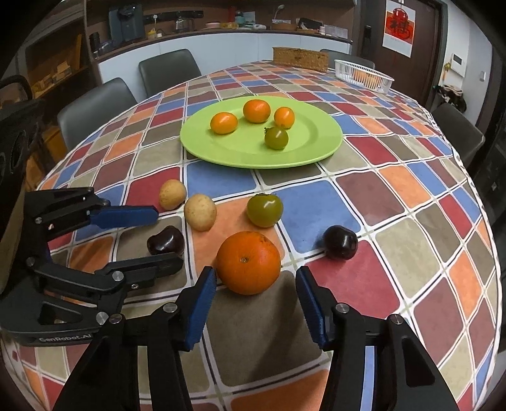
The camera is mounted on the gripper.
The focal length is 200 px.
In real life, the one that is shorter in length out of the large orange at (248, 261) and the green tomato at (264, 209) is the green tomato.
Distance to the camera of the white basket at (348, 71), compared with the large orange at (248, 261): farther.
To reach the horizontal middle of the picture, the white basket at (348, 71) must slide left.
The horizontal direction the small orange fruit at (255, 110) must move in the image to reach the white basket at (348, 71) is right.
The move from the large orange at (248, 261) to the green plate at (315, 136) in camera left/right, up/down and forward/back is 8.3 centimeters to the right, 13.3 centimeters up and 12.6 centimeters forward.
